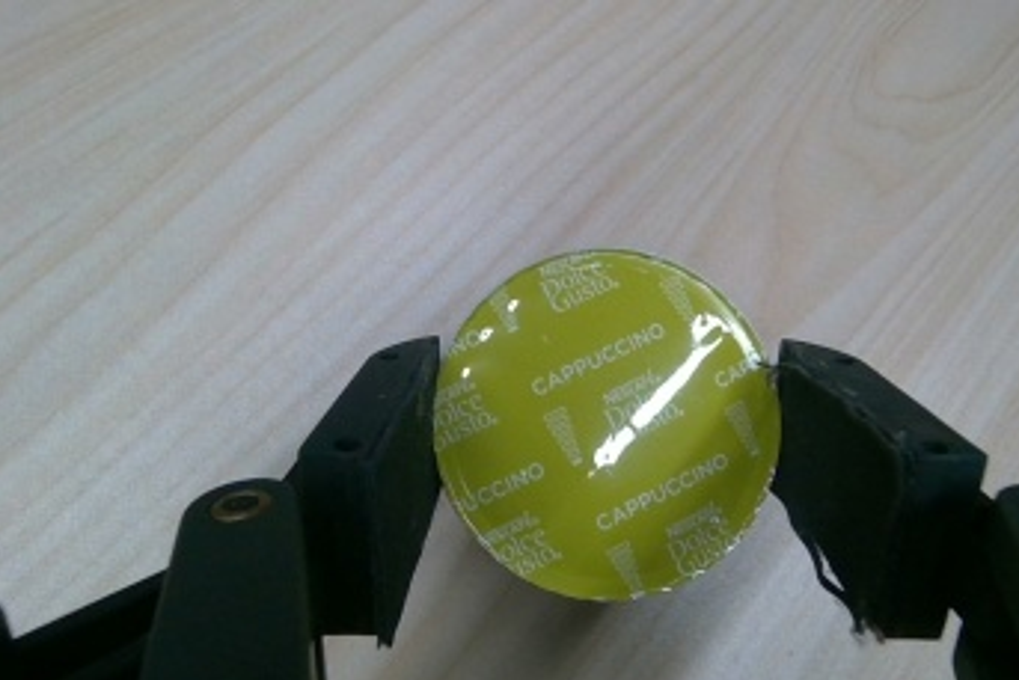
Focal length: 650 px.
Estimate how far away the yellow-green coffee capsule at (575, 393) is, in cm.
8.6
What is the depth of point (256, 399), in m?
0.13
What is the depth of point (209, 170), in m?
0.15
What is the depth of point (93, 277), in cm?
13.9
